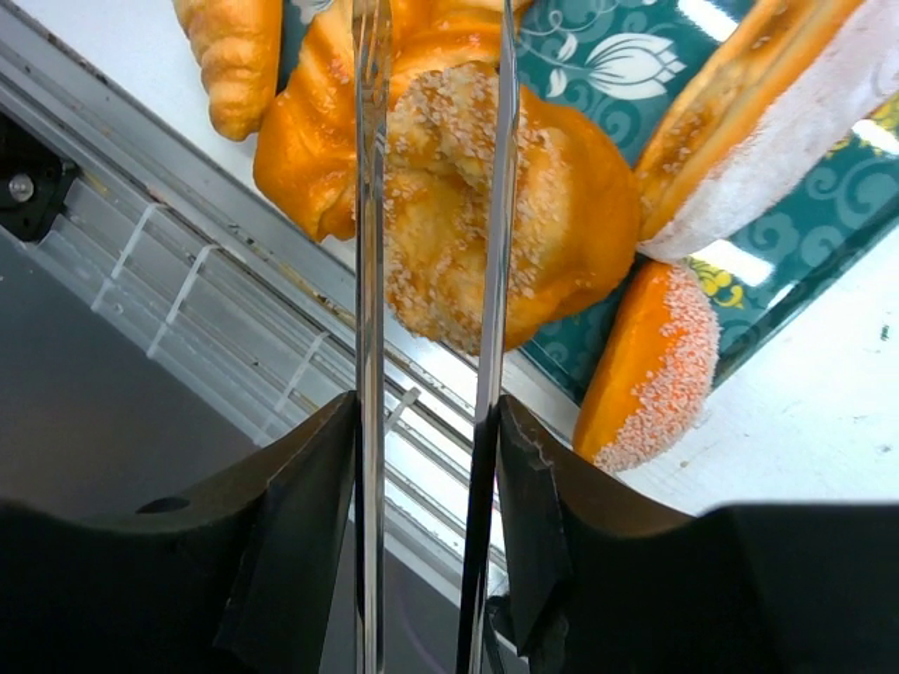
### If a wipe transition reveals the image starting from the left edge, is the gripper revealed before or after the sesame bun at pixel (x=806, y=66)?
Before

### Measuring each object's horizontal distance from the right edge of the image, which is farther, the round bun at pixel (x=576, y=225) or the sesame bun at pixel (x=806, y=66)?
The round bun

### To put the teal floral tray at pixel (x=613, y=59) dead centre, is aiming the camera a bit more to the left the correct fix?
No

